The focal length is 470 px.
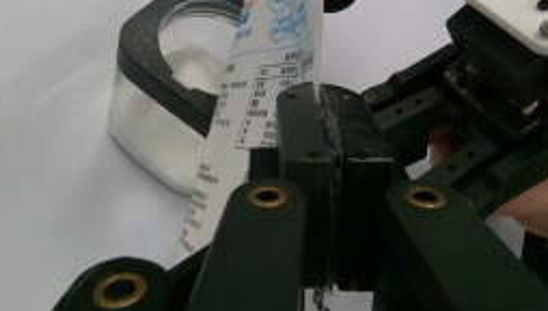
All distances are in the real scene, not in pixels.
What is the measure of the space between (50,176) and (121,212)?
4.0 cm

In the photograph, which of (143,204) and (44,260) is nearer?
(44,260)

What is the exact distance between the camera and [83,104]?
261mm

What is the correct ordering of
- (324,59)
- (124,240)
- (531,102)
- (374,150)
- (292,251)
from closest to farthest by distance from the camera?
(292,251) → (374,150) → (531,102) → (124,240) → (324,59)

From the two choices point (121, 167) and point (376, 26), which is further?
point (376, 26)

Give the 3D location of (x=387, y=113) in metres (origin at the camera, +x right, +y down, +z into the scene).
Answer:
(0.053, -0.020, 0.221)

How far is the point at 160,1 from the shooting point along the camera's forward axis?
209mm

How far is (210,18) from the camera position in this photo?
228 mm

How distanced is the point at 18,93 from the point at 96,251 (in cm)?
9.8

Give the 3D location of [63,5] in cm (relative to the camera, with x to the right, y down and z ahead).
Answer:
(-13.3, -9.4, 28.6)

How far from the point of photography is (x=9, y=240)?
0.719 feet

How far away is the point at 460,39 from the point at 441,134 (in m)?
0.06

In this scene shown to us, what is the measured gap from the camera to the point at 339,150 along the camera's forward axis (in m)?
0.09

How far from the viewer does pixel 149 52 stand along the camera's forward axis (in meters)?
0.19

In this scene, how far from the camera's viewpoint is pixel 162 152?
0.771ft

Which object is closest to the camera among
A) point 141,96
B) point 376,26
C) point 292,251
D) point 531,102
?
point 292,251

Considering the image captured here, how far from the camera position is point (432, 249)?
0.06 metres

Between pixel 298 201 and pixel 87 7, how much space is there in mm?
270

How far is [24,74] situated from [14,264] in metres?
0.11

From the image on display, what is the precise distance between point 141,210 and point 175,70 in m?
0.08

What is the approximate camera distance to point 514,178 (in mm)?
187

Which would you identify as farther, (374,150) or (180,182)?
(180,182)

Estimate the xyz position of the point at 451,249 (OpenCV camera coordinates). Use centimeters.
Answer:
(2.4, 1.2, 6.4)
